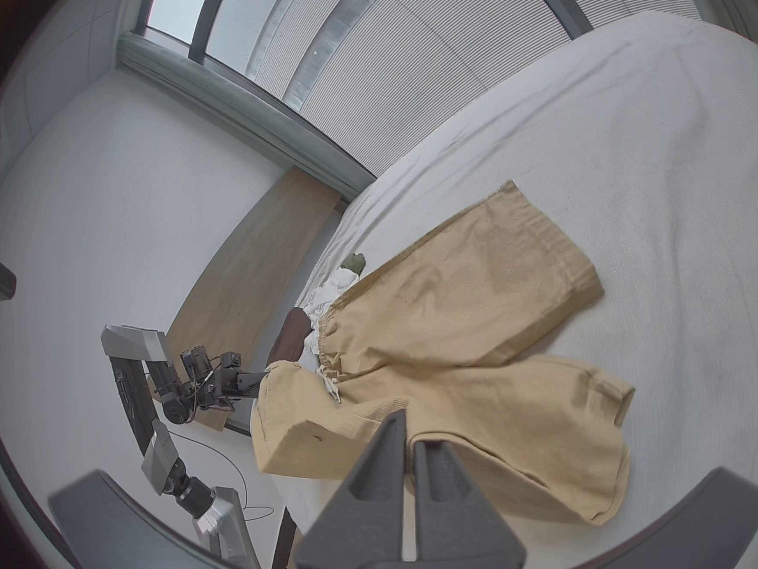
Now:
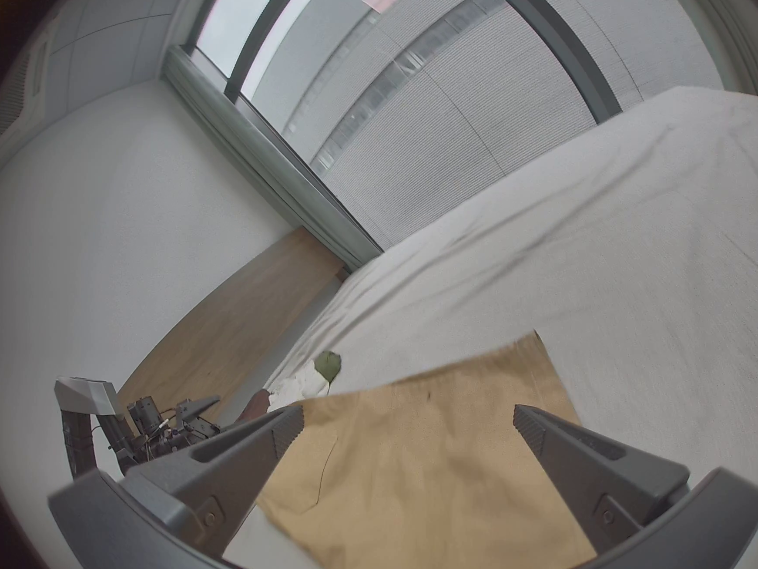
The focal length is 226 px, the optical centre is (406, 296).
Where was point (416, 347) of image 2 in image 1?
[429, 219]
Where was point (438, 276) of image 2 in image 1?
[436, 174]
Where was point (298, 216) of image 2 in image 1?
[289, 157]
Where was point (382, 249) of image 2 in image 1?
[376, 175]
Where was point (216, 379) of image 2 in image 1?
[246, 318]
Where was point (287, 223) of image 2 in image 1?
[279, 167]
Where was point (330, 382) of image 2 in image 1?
[359, 273]
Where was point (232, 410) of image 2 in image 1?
[266, 343]
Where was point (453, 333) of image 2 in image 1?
[455, 201]
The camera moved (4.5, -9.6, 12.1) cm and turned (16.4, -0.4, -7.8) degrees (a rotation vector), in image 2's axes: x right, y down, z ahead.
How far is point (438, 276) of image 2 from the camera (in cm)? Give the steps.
Same point in image 1: (436, 174)
Lens distortion: too large to triangulate
Estimated depth ≈ 48.7 cm
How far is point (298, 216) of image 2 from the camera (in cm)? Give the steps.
Same point in image 1: (289, 157)
Lens distortion: too large to triangulate
Estimated depth ≈ 125.8 cm
